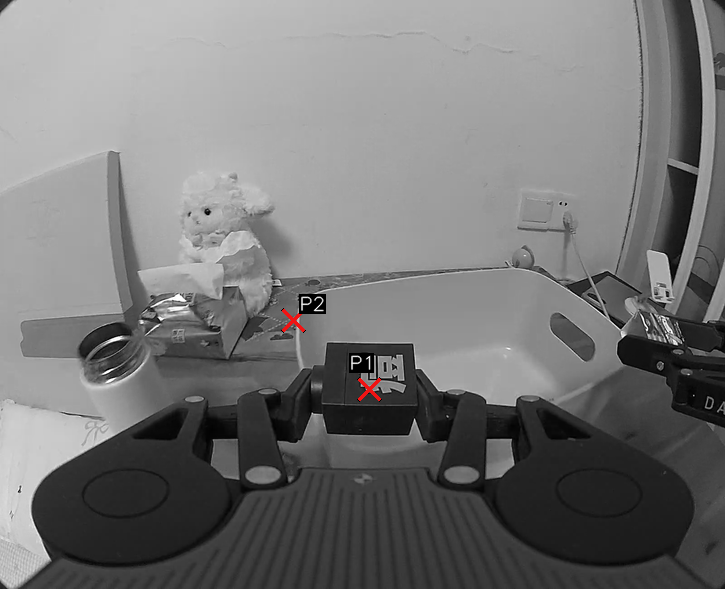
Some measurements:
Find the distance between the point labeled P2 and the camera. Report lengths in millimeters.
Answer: About 484 millimetres.
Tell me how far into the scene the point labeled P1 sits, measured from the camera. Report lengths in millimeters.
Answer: About 122 millimetres.
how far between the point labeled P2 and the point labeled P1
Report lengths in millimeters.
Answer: About 376 millimetres.
